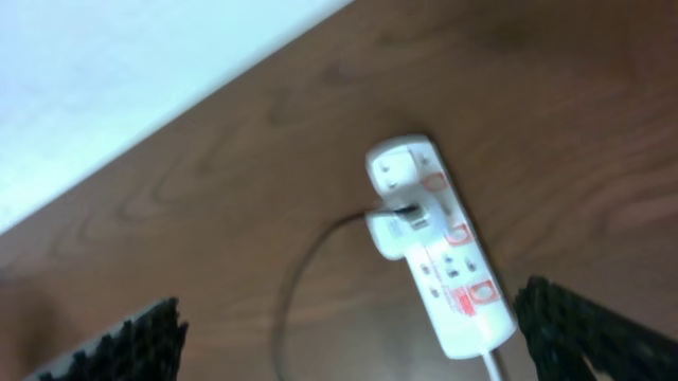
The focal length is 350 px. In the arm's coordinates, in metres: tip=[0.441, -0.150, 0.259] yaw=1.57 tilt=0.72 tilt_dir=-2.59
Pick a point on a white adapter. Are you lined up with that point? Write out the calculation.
White adapter: at (427, 236)
Going straight down, the gripper lands at: (448, 267)
Offset right in the picture ≈ -0.013 m
Offset up in the picture ≈ 0.028 m
Picture right, in the arm's axes = (cos(yaw), sin(yaw)) = (cos(1.57), sin(1.57)) = (0.001, 1.000)
Picture up, in the arm's axes = (-sin(yaw), cos(yaw)) = (-1.000, 0.001)
Move = offset right · picture right + offset up · picture up = -0.013 · (0.001, 1.000) + 0.028 · (-1.000, 0.001) = (-0.028, -0.013) m
Goal = tip + move = (0.441, -0.150) + (-0.028, -0.013) = (0.413, -0.163) m
Length of the move = √((-0.028)² + (-0.013)²) = 0.031 m
Lined up (within 0.02 m)? 0.031 ≥ 0.02, so no
